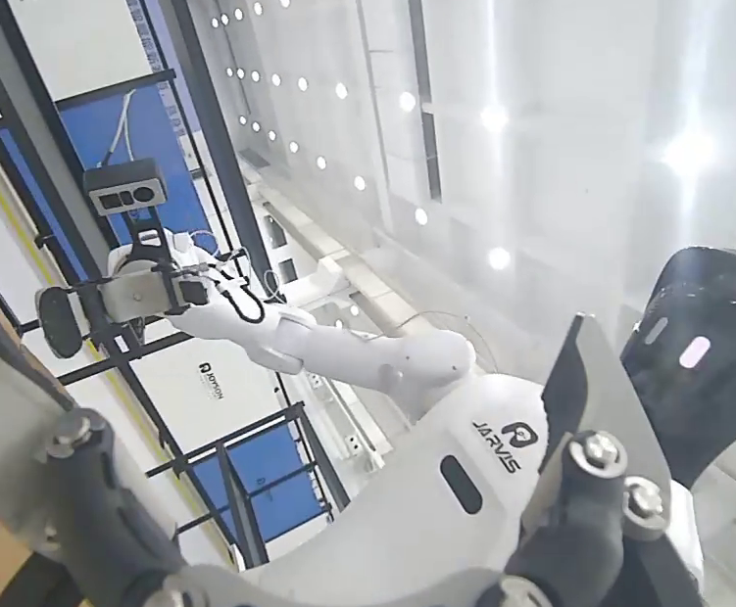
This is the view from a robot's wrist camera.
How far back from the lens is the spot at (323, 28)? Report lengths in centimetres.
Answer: It's 552.5 cm away.
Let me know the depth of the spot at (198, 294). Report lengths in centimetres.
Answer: Somewhere near 42.3 cm.
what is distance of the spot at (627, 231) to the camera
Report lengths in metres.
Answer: Roughly 4.078 m from the viewpoint.
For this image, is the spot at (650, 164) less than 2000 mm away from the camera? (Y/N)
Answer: N
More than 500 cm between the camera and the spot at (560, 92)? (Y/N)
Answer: N
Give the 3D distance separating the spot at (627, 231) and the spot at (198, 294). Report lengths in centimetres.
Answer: roughly 440.9 cm
